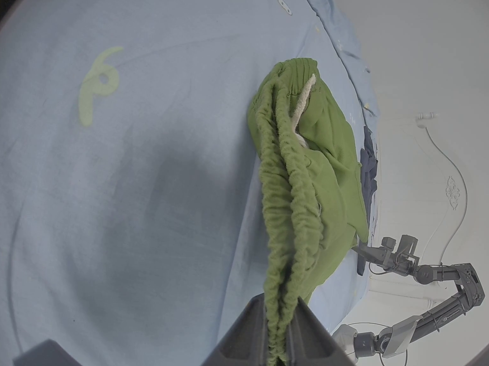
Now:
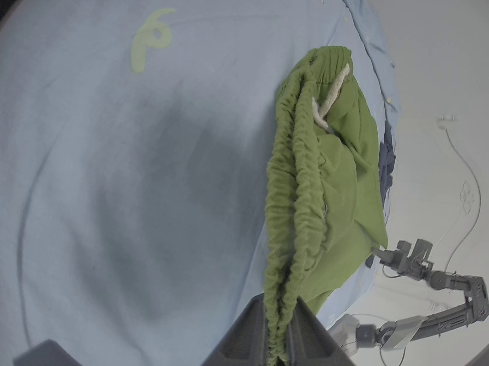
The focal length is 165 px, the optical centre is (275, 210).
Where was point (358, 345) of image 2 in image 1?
[357, 355]
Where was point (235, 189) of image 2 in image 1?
[199, 230]
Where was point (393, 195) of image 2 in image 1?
[379, 200]
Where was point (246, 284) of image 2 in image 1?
[224, 319]
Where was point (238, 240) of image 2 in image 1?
[209, 279]
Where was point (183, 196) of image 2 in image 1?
[146, 246]
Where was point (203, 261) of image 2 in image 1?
[175, 304]
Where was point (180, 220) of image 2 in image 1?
[145, 269]
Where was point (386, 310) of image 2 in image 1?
[382, 315]
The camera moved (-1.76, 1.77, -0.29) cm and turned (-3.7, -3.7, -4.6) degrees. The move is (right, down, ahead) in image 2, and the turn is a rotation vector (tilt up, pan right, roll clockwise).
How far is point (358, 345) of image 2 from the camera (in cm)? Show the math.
In image 1: (357, 355)
Lens distortion: too large to triangulate
Depth ≈ 40.0 cm
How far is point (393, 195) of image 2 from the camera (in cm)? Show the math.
In image 1: (379, 200)
Lens distortion: too large to triangulate
Depth ≈ 99.0 cm
